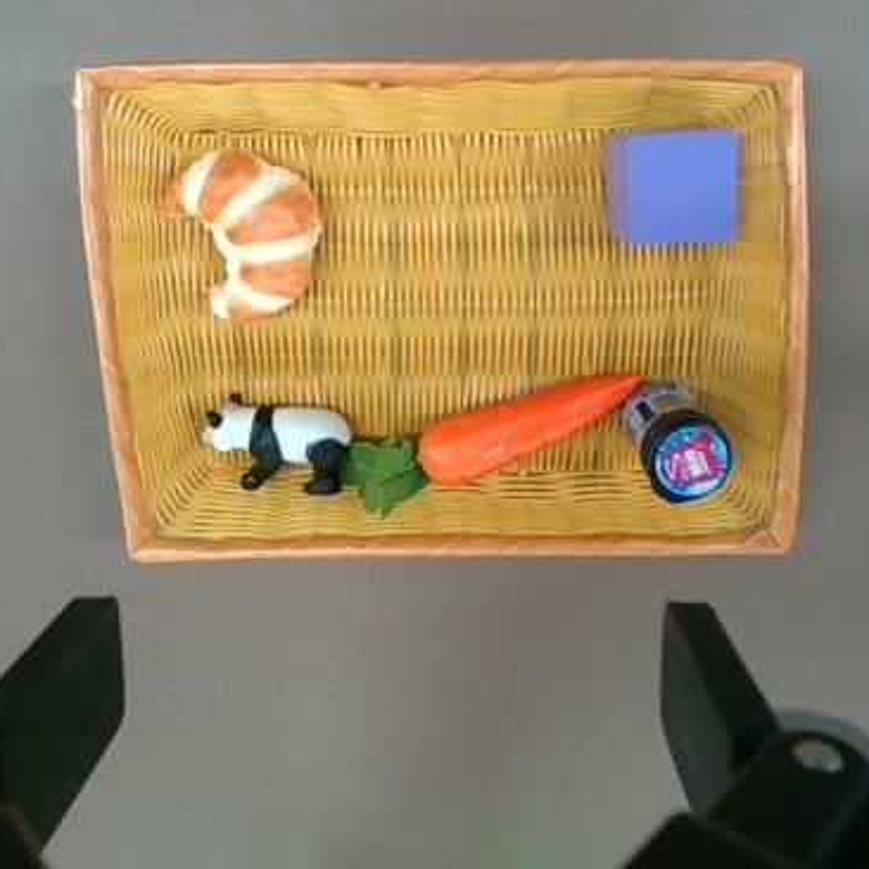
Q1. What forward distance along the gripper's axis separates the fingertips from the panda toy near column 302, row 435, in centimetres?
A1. Close to 39.2 centimetres.

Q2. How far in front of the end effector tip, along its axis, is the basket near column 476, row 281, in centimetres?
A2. About 41.6 centimetres.

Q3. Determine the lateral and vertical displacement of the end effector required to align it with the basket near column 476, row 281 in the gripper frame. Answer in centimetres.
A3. To center the basket near column 476, row 281 on the tool axis, the gripper moves 2.6 centimetres to the right and 4.3 centimetres up.

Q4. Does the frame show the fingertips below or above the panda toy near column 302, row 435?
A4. The fingertips appear below the panda toy near column 302, row 435 in the frame.

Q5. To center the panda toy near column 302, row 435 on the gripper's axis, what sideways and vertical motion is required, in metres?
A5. Move the gripper 0.079 metres to the left and 0.049 metres down.

